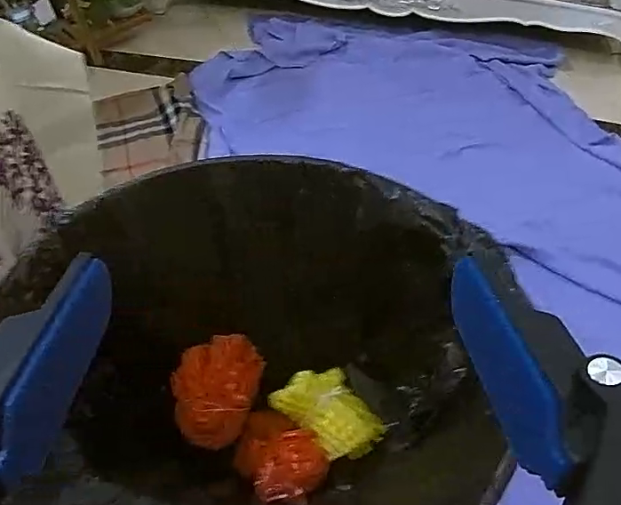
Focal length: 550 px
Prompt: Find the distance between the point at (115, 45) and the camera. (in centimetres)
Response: Approx. 152.7 centimetres

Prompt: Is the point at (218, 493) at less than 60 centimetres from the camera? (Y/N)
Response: Y

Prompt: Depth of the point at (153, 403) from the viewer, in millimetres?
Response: Approx. 361 millimetres

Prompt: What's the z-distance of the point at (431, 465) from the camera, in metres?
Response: Approx. 0.271 metres

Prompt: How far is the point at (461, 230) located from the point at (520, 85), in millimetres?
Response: Approx. 1202 millimetres

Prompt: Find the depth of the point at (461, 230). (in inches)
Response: Approx. 11.3 inches

